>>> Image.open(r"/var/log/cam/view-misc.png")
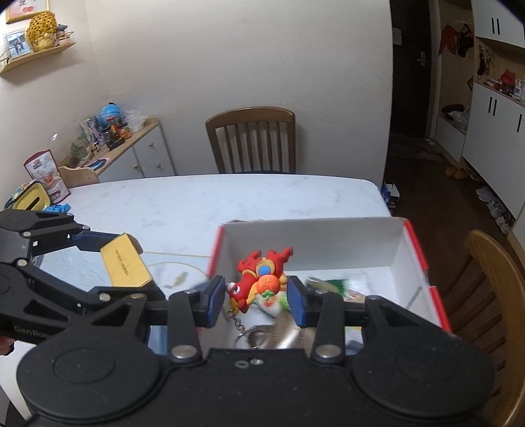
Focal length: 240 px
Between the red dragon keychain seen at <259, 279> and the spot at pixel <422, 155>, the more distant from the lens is the spot at pixel <422, 155>.
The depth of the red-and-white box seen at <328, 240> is 35.6 cm.
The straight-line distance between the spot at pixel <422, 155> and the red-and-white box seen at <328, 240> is 251.2 cm.
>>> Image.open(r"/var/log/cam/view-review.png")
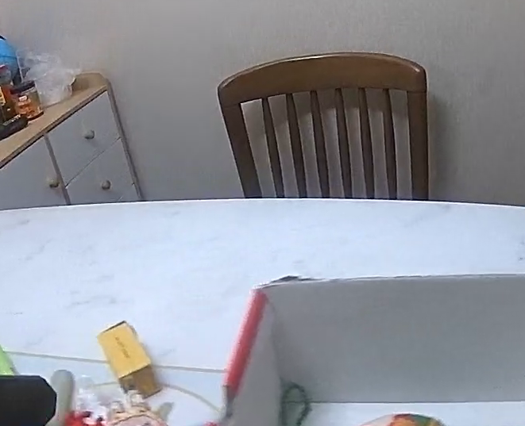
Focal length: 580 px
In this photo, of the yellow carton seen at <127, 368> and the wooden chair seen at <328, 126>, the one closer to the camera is the yellow carton.
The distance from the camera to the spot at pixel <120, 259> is 68.1 cm.
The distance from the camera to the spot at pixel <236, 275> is 60.4 cm.
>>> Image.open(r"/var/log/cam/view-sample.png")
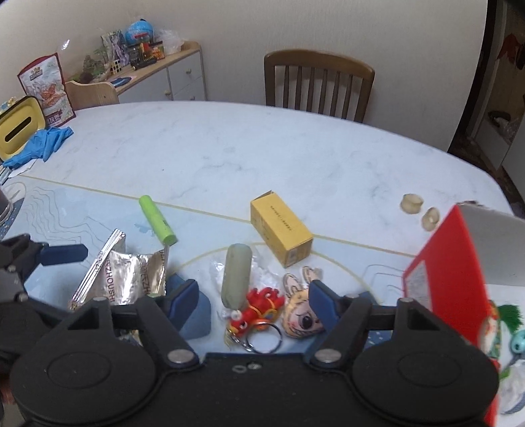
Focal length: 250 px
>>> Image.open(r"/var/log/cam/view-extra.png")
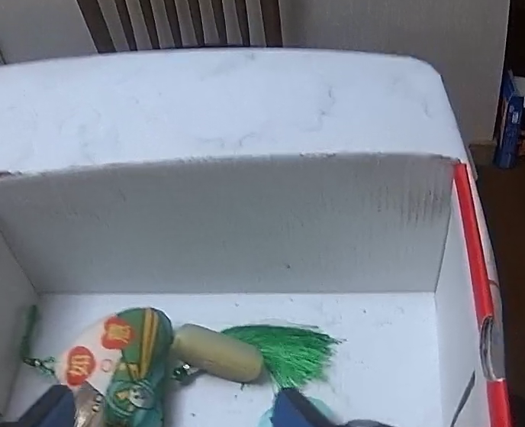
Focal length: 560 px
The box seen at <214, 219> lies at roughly 32.1 cm from the camera.
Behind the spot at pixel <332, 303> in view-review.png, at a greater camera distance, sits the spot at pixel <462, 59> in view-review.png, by 84.1 cm.
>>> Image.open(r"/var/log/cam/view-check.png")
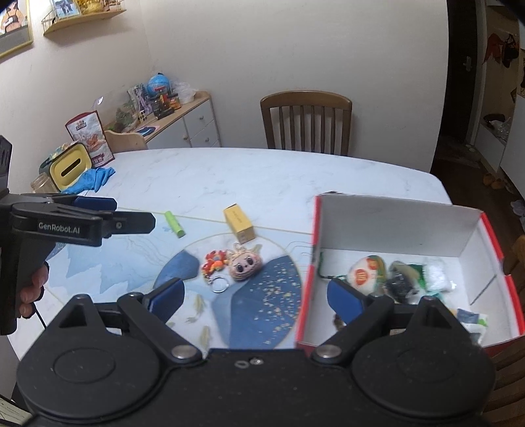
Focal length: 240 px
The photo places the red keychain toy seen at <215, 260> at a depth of 39.4 cm.
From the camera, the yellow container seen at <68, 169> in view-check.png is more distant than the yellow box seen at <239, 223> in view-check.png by 25.5 cm.
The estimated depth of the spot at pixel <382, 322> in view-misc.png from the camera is 6.8 cm.
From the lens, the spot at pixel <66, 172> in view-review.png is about 127.6 cm away.
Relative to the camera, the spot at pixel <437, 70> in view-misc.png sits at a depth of 172.6 cm.
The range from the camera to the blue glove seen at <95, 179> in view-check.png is 67.6 cm.
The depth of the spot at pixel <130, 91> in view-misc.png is 114.1 cm.
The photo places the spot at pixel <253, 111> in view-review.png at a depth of 134.0 cm.
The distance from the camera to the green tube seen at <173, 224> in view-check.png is 47.1 cm.
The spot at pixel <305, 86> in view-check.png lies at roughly 108.0 cm from the camera.
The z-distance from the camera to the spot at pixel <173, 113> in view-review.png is 146.5 cm.
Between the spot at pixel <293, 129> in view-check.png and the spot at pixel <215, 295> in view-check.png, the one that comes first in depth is the spot at pixel <215, 295> in view-check.png.
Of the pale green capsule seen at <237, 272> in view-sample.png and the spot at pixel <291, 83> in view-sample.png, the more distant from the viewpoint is the spot at pixel <291, 83> in view-sample.png.
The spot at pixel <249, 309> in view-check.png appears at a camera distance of 33.4 cm.
